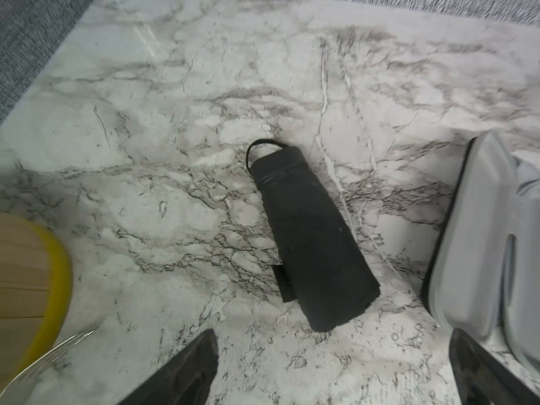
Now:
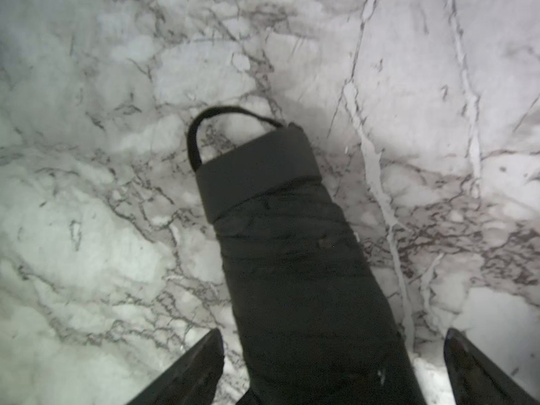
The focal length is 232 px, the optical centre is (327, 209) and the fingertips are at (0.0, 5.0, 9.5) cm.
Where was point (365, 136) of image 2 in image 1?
[326, 155]
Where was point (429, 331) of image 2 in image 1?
[363, 236]
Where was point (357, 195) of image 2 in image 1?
[324, 179]
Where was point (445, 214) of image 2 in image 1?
[364, 185]
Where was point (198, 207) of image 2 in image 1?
[242, 189]
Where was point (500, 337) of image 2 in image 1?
[395, 234]
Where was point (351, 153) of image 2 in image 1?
[320, 162]
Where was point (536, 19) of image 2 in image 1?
[389, 114]
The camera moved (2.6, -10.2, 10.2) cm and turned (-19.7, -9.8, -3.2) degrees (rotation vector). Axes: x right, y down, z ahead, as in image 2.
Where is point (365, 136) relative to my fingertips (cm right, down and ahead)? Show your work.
In image 1: (326, 155)
Lens distortion: small
Corrected for the turn = (326, 155) rotated by (19.7, 9.8, 3.2) degrees = (376, 59)
Disparity in y = 59 - 136 = -77 px
Pixels from centre = 59 - 209 = -150 px
Depth = (focal length * move down - pixels from centre * move ahead) / disparity = (232 * (-10.2) - (-150) * 10.2) / (-77) = (-2366.4 - (-1530)) / (-77) = -836.4 / (-77) = 10.9 cm
Right of the camera ≈ 1.8 cm
Down from the camera ≈ -3.2 cm
Offset = (right, down, depth) - fingertips = (1.8, -3.2, 10.9) - (0.0, 5.0, 9.5) = (1.8, -8.2, 1.4) cm
Between the fingers? no
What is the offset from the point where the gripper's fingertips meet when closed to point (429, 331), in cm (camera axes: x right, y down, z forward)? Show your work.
In image 1: (363, 236)
Lens distortion: small
Corrected for the turn = (363, 236) rotated by (19.7, 9.8, 3.2) degrees = (407, 158)
Disparity in y = 158 - 331 = -173 px
Pixels from centre = 158 - 209 = -51 px
Depth = (focal length * move down - pixels from centre * move ahead) / disparity = (232 * (-10.2) - (-51) * 10.2) / (-173) = (-2366.4 - (-520.2)) / (-173) = -1846.2 / (-173) = 10.7 cm
Right of the camera ≈ 4.7 cm
Down from the camera ≈ 5.3 cm
Offset = (right, down, depth) - fingertips = (4.7, 5.3, 10.7) - (0.0, 5.0, 9.5) = (4.7, 0.3, 1.2) cm
Between the fingers? maybe
